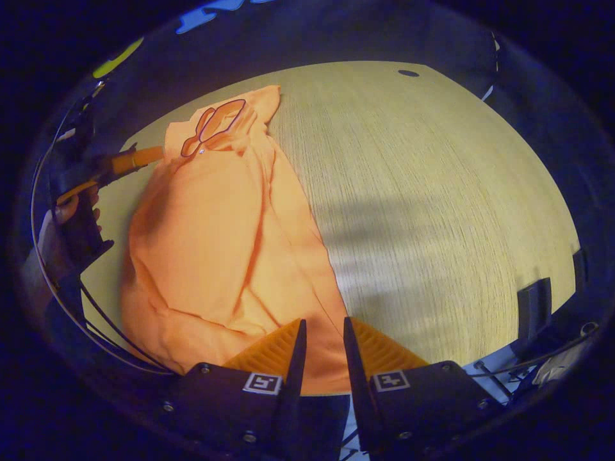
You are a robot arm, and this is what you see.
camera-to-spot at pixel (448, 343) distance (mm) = 128
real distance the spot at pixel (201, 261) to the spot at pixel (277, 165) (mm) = 141
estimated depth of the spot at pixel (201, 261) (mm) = 193
